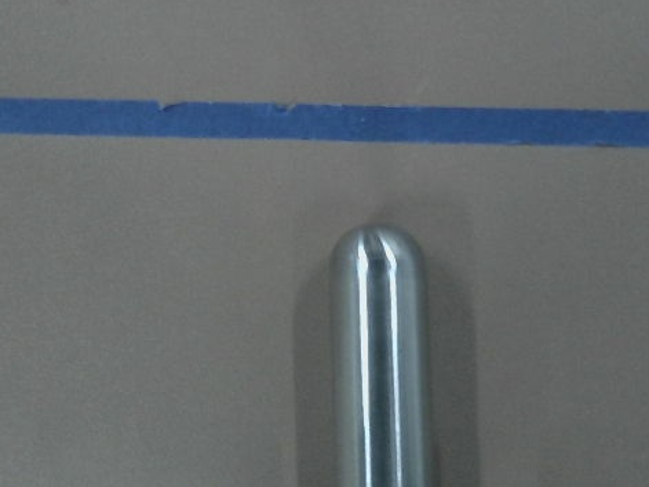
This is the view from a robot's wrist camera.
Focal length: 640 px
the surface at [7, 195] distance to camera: 179 mm
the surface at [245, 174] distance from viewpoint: 175 mm
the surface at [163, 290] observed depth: 177 mm
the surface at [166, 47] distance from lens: 175 mm
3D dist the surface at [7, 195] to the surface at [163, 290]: 50 mm
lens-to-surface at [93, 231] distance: 178 mm
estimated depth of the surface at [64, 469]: 180 mm
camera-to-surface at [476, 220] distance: 170 mm
